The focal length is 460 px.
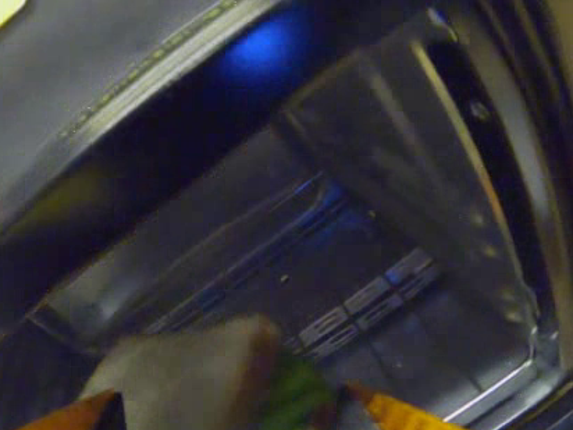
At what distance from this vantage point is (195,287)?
442 millimetres

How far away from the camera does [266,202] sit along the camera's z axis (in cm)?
49.3

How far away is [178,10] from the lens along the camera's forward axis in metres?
0.42

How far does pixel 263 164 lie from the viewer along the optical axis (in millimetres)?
494

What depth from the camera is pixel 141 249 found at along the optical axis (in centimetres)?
43.2
